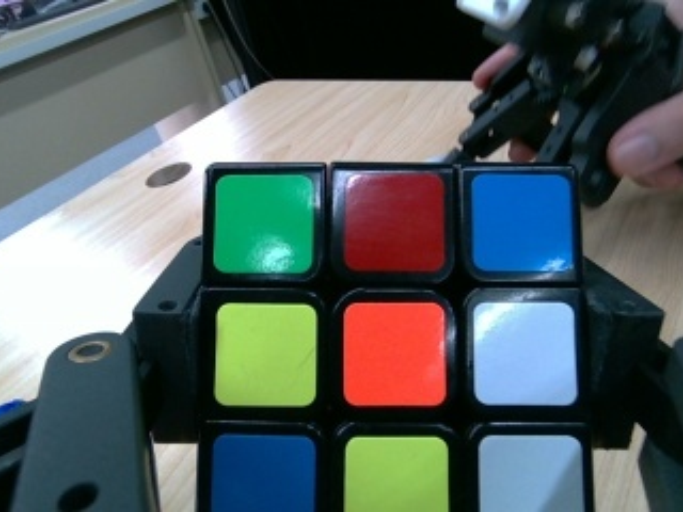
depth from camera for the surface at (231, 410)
3.0in

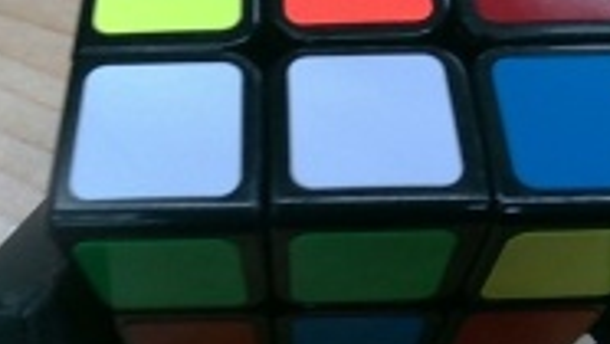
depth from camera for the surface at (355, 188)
2.1in

